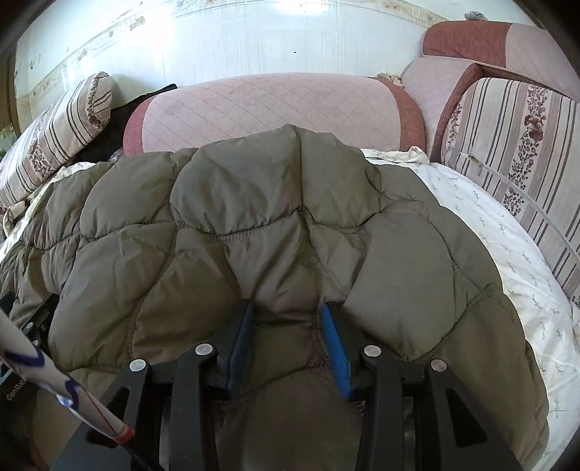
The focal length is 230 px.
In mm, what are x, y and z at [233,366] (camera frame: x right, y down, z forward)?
(-19, 45, 67)

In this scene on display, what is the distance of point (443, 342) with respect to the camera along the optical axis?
8.4 centimetres

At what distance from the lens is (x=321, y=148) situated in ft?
0.51

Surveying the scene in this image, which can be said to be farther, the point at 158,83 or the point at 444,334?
the point at 158,83

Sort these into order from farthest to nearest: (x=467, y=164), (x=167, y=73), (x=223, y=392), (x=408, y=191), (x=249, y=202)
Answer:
(x=167, y=73), (x=467, y=164), (x=408, y=191), (x=249, y=202), (x=223, y=392)

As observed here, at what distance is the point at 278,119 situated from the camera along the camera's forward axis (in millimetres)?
451

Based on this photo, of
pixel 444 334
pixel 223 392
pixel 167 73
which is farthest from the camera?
pixel 167 73

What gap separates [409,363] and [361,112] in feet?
1.75

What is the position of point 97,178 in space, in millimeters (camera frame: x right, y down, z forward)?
(-181, -57, 152)

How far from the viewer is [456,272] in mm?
109

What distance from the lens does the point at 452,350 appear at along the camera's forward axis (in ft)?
0.26

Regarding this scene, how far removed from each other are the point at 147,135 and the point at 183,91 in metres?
0.15

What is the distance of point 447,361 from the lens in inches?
3.01

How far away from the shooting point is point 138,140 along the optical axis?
0.44m

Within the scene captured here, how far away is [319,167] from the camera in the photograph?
146mm

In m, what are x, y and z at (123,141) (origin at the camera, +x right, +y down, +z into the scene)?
(-0.460, -0.269, 0.466)

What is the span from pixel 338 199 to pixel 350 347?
0.09m

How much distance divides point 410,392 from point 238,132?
0.51m

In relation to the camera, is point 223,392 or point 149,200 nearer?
point 223,392

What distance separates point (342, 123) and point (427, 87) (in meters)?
0.36

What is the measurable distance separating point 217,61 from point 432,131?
70.2 centimetres

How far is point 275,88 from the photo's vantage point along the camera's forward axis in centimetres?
44.5

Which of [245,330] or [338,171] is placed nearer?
[245,330]
